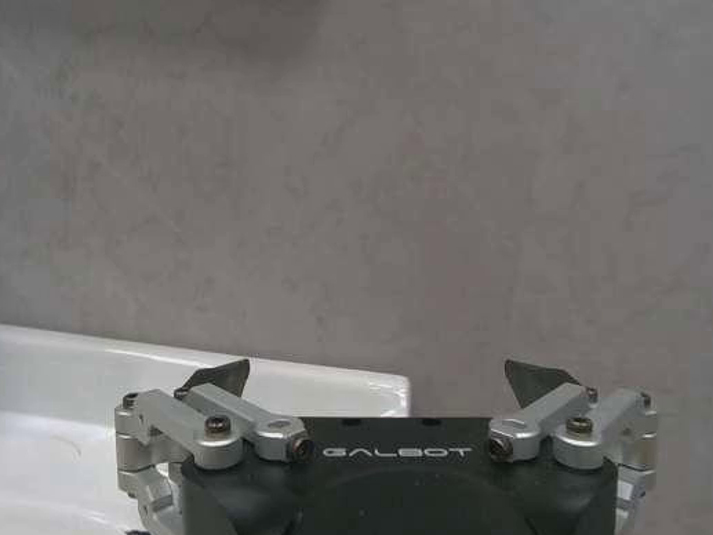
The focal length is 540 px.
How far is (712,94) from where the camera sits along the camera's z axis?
41.6 centimetres

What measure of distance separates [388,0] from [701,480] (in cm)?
49.3

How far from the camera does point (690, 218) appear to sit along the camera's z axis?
438 mm

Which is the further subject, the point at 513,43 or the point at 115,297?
the point at 115,297

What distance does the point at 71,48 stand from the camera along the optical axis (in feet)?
1.370

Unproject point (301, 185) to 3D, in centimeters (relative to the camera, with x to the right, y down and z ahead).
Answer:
(-4.5, -6.7, 43.9)

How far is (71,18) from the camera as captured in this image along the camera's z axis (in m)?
0.412

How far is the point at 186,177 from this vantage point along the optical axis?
43.9 centimetres

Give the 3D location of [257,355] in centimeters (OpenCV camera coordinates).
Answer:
(-8.7, 7.6, 47.3)

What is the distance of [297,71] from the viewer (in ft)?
1.372

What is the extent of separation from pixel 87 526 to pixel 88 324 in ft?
0.564

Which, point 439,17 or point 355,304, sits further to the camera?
point 355,304

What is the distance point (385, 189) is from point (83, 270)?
266 millimetres

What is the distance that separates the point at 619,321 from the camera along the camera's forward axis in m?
0.459

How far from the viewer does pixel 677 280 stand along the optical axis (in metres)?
0.449

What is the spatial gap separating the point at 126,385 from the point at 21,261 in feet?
0.464

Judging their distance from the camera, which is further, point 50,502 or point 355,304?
point 355,304

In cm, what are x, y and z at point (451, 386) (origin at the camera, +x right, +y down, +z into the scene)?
(8.2, 10.4, 47.5)

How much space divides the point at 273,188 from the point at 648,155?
0.302 m

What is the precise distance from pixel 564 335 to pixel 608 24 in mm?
252

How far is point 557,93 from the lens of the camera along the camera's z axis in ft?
1.373
